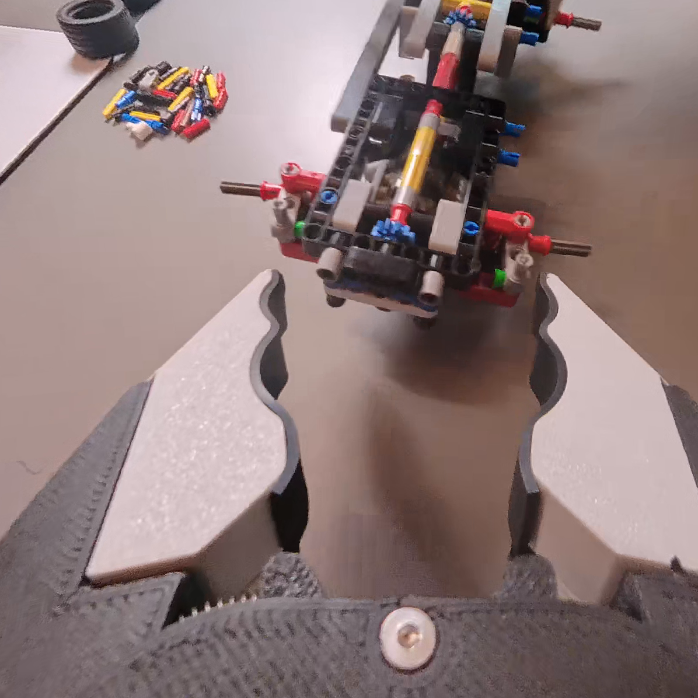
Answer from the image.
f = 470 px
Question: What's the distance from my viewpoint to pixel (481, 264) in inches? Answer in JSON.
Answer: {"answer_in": 6}

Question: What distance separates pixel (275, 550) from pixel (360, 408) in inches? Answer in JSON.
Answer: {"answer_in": 4}

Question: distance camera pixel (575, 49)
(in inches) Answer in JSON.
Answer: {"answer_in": 9}

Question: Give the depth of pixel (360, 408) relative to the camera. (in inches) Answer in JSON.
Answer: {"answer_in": 7}

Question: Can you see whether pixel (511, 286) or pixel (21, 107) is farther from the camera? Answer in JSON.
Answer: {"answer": "pixel (21, 107)"}

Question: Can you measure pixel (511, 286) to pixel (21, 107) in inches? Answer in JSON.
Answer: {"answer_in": 14}

